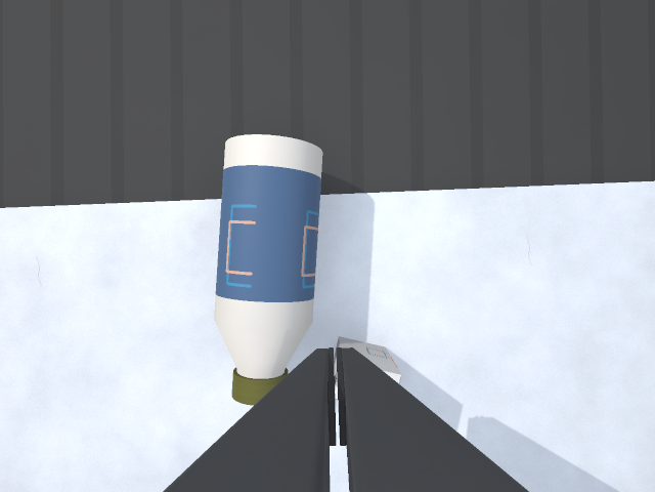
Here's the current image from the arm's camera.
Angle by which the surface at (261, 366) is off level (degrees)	29 degrees
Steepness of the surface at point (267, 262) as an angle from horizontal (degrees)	9 degrees
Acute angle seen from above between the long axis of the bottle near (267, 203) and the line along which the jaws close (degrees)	85 degrees
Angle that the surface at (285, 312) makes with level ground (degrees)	31 degrees
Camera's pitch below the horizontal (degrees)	89 degrees
